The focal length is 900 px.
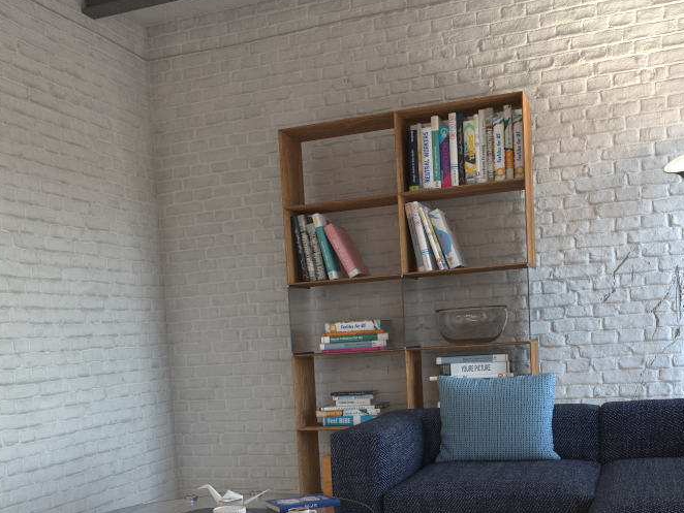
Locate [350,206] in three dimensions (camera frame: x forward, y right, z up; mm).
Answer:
(5278, 46, 271)

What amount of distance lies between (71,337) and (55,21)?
1673 mm

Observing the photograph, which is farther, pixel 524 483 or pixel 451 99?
pixel 451 99

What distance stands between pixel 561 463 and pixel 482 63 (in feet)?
8.01

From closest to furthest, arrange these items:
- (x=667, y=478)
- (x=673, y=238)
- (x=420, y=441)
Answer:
(x=667, y=478) < (x=420, y=441) < (x=673, y=238)

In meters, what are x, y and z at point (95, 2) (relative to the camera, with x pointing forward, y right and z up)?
(5.31, -1.38, 1.40)

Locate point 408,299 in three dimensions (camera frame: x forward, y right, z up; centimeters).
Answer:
(504, 37, -24)

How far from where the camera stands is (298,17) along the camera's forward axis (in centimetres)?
567

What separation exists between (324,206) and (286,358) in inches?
39.0

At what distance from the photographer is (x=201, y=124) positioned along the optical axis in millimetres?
5824

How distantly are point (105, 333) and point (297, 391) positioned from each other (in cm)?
115

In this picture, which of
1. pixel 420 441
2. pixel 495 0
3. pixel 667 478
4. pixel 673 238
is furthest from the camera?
pixel 495 0

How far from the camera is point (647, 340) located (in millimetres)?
4943

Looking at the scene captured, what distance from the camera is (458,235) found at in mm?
5291

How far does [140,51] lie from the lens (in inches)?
231

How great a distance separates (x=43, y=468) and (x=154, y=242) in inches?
72.0

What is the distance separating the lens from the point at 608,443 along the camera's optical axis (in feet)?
13.1

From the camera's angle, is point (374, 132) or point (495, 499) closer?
point (495, 499)

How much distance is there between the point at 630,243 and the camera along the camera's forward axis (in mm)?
5011

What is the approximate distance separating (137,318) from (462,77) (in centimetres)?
232

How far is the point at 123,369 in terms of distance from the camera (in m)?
5.24

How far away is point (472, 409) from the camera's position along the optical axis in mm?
4038

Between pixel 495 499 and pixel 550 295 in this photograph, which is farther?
pixel 550 295
